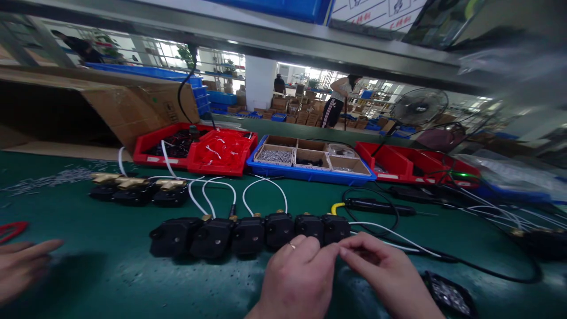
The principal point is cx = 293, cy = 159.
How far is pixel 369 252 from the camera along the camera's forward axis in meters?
0.23

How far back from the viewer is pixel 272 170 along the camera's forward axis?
0.46 metres

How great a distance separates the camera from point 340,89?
6.629ft

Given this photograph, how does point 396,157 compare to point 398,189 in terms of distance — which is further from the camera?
point 396,157

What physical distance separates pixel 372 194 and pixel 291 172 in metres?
0.28

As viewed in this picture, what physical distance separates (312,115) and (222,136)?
2.73m

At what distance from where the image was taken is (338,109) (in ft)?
8.29

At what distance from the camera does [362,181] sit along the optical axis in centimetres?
49.7

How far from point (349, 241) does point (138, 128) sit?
0.65 m

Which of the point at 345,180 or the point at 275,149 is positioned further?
the point at 275,149

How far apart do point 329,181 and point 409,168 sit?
0.34 metres

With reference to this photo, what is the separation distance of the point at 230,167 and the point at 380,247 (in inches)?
16.18

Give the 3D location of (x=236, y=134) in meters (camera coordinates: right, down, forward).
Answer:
(-0.206, -0.119, 0.500)

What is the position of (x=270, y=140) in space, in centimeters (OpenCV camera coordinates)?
(-10.6, -11.7, 64.9)

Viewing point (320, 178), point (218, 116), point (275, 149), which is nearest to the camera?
point (320, 178)

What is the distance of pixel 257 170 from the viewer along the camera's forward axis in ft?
1.54

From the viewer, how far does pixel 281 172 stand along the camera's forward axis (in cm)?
45.9

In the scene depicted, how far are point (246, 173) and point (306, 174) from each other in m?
0.21

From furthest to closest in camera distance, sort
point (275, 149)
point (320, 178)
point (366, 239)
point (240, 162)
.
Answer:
point (275, 149)
point (320, 178)
point (240, 162)
point (366, 239)

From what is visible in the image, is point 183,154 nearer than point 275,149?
Yes

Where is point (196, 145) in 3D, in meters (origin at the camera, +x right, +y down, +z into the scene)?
(-0.292, -0.054, 0.418)

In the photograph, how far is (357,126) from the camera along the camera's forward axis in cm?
368.0

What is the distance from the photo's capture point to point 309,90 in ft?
17.06
